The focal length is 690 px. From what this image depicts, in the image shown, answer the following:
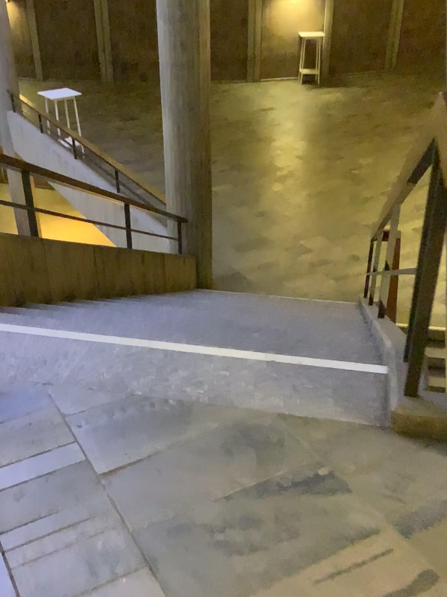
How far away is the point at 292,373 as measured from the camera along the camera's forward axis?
7.73 feet

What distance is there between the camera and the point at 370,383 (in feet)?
7.58

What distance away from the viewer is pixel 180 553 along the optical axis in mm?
1686

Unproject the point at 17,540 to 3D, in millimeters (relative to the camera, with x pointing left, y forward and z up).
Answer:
(522, 1710, -613)

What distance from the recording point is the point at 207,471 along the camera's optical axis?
76.7 inches

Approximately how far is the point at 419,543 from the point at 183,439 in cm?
73

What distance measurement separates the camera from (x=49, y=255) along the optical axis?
4.09m

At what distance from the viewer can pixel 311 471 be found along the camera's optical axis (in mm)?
1953

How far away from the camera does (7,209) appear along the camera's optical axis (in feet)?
12.0

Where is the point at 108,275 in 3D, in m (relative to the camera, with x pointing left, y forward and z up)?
(0.78, 4.68, 0.16)

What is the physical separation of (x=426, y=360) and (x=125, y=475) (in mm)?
1098

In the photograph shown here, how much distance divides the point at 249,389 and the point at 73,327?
2.98ft

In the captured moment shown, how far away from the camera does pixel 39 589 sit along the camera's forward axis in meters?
1.58

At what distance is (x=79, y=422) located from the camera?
2131mm

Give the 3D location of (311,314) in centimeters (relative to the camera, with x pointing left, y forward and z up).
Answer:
(-49, 385, -9)

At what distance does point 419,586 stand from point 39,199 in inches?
129
